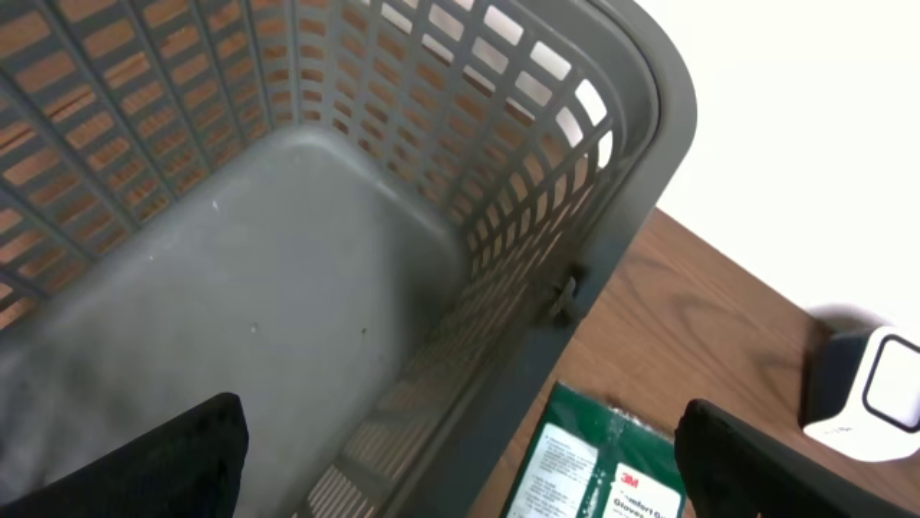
Q: Align with the green packet: left or right?
A: From what I can see, right.
Q: wrist cam: the green packet above or below the jaws' center line, how far
A: Estimate: 26.9 centimeters down.
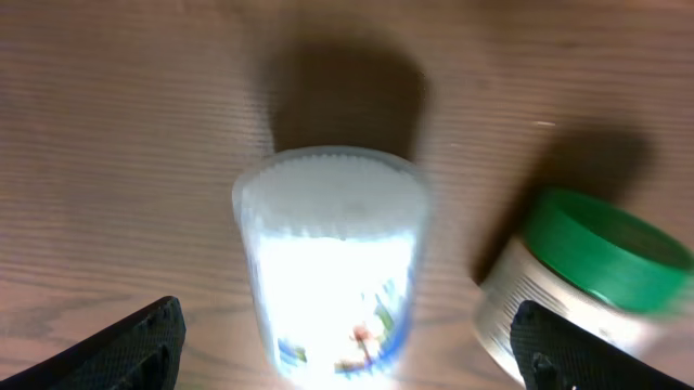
Q: Align with the green-lidded container located at <608, 252>: left or right?
A: From what I can see, right.
